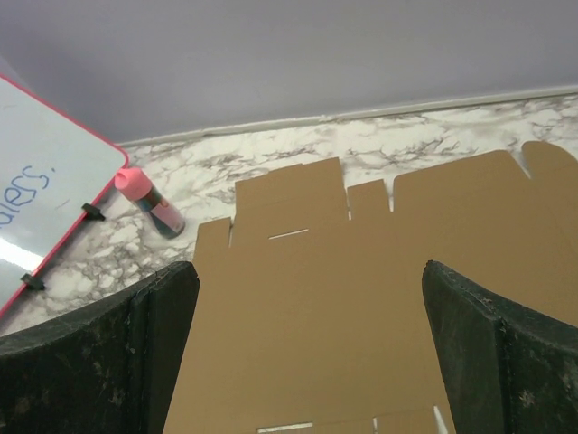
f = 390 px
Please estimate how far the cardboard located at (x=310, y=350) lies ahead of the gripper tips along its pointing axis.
Around 89 millimeters
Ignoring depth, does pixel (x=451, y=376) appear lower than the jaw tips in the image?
Yes
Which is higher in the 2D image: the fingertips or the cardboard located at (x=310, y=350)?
The fingertips
